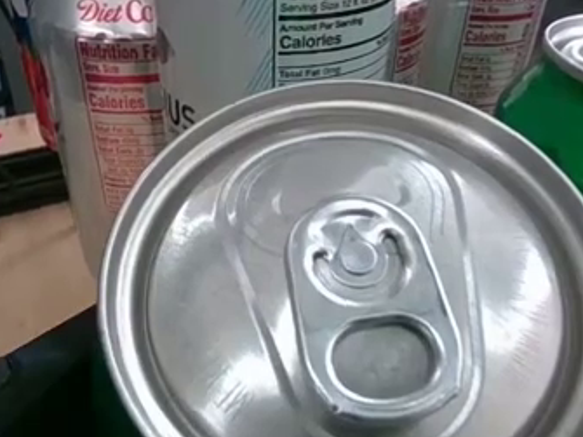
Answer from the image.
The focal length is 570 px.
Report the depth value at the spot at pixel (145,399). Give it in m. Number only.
0.068

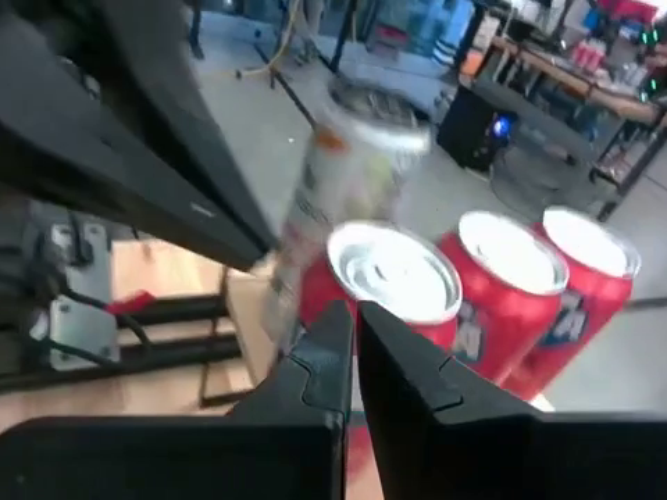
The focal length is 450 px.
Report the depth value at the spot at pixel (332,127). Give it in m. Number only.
0.204

